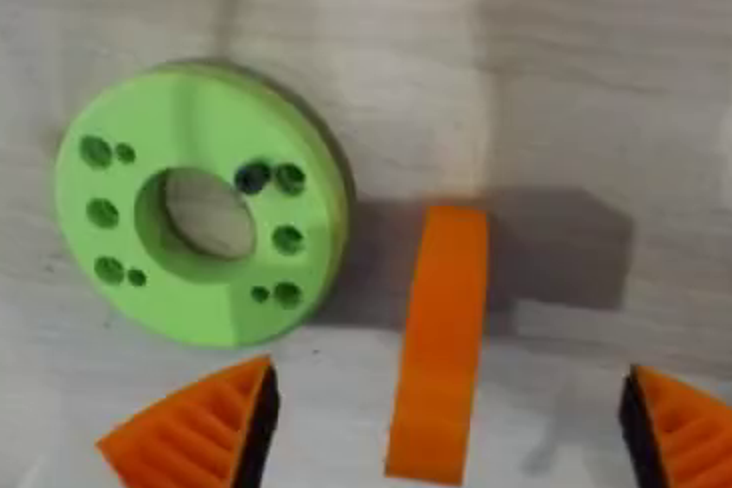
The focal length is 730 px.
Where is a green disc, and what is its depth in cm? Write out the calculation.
Location: (197, 117)
Edges: (97, 98), (311, 312)
Apparent size = √((311 - 97)² + (312 - 98)²) = 303 px
Physical size ≈ 8.6 cm
Distance from the camera = focal length · physical size / apparent size = 730 · 8.6 / 303 = 20.7 cm
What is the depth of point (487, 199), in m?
0.233
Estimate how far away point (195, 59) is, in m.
0.218
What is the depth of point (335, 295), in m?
0.254
